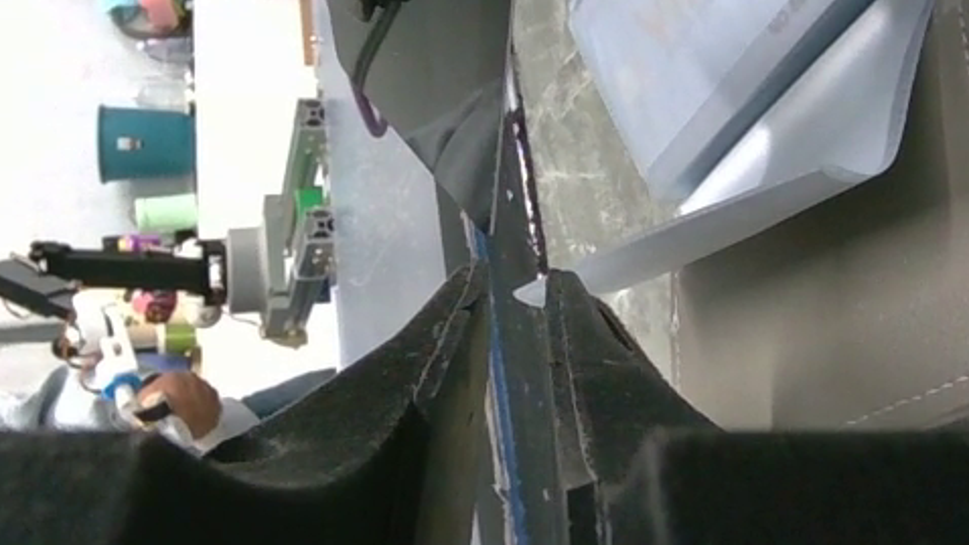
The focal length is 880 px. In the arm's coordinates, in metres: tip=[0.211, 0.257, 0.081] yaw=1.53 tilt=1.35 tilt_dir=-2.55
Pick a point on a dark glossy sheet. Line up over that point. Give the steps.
Dark glossy sheet: at (453, 1)
Where the gripper would land: (778, 279)
Gap right in the image ≈ 0.011 m, ignoring height (the point only appears left of the landing spot because of the viewpoint)
Gap up in the image ≈ 0.045 m
Image right, in the arm's axes = (cos(yaw), sin(yaw)) = (cos(1.53), sin(1.53)) = (0.041, 0.999)
Image up, in the arm's axes = (-sin(yaw), cos(yaw)) = (-0.999, 0.041)
Move = gap right * image right + gap up * image up = 0.011 * (0.041, 0.999) + 0.045 * (-0.999, 0.041) = (-0.045, 0.013) m
Goal = tip + move = (0.211, 0.257) + (-0.045, 0.013) = (0.166, 0.270) m
Distance to move = sqrt((-0.045)^2 + 0.013^2) = 0.047 m
Lined up already (within 0.02 m)? 0.047 >= 0.02, so no
